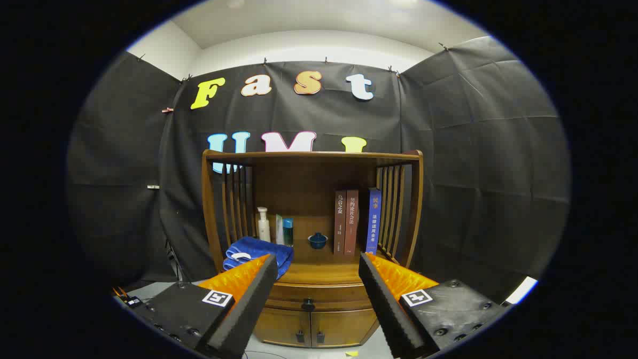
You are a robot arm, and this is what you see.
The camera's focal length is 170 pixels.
Work out how far the small blue lidded cup @ (317, 240) is from the camera's viewpoint. Report lengths in inches. No need to be exact.
24 in.

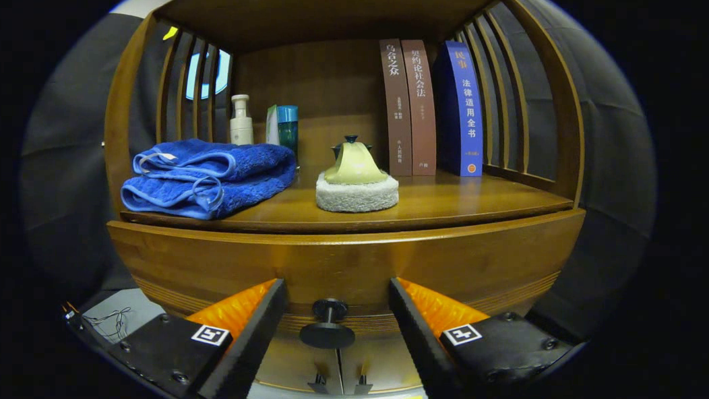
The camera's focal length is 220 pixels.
Work out how far the blue book @ (465, 112) is from the camera's viewpoint. Report lengths in inches. No need to be exact.
11 in.

